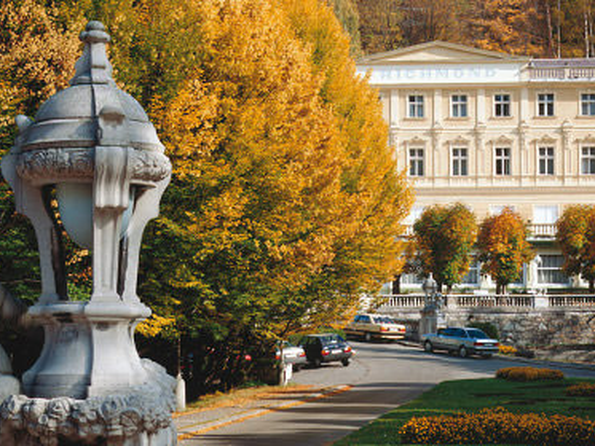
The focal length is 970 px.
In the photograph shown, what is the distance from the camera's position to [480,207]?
243 feet

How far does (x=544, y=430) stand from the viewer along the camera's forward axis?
15.4 metres

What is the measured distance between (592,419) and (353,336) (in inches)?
1586

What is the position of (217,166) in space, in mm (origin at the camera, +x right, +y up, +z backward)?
(-1567, 1115, -19169)

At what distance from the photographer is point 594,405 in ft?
69.9

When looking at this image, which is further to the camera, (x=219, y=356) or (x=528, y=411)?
(x=219, y=356)

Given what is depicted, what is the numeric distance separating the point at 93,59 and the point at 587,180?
2774 inches

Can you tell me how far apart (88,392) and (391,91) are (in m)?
69.0

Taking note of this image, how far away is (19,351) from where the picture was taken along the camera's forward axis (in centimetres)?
1837

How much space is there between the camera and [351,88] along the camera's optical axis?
1285 inches

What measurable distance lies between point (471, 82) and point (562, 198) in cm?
1132

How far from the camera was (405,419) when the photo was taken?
18885mm

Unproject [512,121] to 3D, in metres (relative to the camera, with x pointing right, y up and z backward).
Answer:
(16.62, 7.82, -74.29)

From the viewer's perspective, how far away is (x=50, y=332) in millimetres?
7327

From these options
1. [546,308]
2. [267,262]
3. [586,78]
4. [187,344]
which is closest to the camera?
[267,262]

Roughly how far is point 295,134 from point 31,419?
15457mm

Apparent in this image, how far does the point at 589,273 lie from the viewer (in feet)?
204

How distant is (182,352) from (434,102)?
51889mm

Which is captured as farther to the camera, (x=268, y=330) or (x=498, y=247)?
(x=498, y=247)

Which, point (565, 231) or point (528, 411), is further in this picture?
point (565, 231)

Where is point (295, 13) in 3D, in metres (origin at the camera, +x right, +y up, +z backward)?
(-0.05, 6.63, -30.67)

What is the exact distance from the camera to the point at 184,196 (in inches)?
731

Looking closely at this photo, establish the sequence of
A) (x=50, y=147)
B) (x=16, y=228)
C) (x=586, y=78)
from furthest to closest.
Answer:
1. (x=586, y=78)
2. (x=16, y=228)
3. (x=50, y=147)
